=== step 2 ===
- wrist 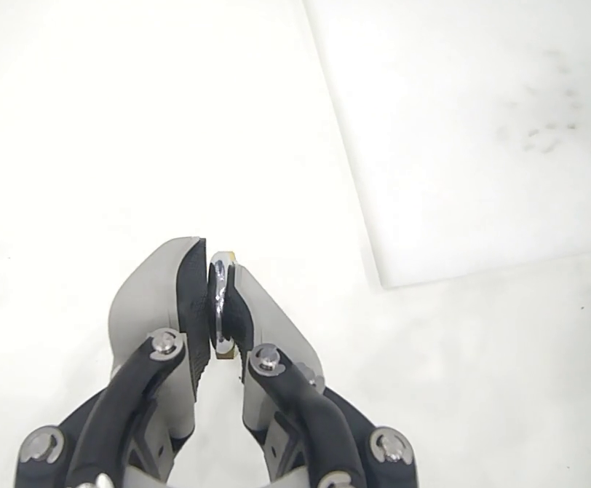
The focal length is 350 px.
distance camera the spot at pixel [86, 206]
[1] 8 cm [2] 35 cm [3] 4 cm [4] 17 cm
[4] 17 cm
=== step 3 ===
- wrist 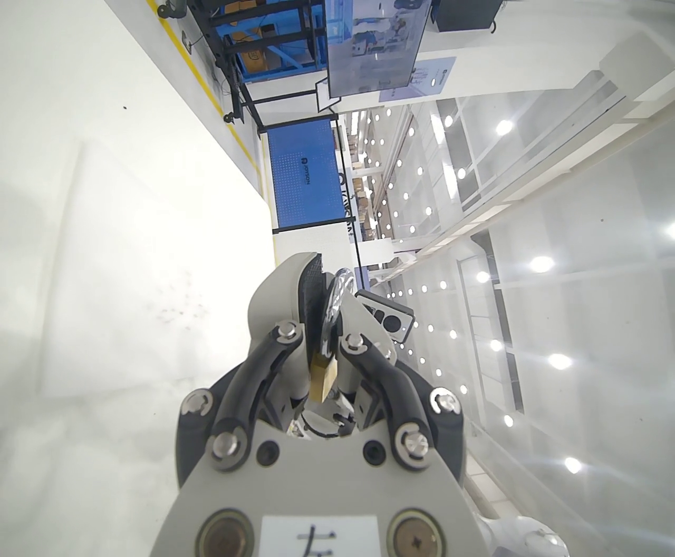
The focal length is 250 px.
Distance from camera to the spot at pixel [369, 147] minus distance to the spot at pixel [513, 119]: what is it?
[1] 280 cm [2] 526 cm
[1] 280 cm
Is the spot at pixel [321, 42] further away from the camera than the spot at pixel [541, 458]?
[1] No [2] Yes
[1] No
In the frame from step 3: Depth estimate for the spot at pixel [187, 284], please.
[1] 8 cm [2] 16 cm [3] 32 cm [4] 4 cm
[3] 32 cm
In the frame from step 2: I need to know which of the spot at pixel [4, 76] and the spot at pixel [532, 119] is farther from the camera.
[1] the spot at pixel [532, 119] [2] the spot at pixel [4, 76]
[1] the spot at pixel [532, 119]
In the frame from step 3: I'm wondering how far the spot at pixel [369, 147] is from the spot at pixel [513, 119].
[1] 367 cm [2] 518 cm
[1] 367 cm
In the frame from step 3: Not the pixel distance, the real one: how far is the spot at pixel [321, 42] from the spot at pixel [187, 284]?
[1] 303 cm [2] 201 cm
[1] 303 cm
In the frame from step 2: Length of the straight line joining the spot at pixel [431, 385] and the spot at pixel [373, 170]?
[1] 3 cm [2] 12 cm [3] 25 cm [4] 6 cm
[2] 12 cm
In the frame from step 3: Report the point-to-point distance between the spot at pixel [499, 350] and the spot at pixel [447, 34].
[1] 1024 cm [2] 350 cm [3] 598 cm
[3] 598 cm
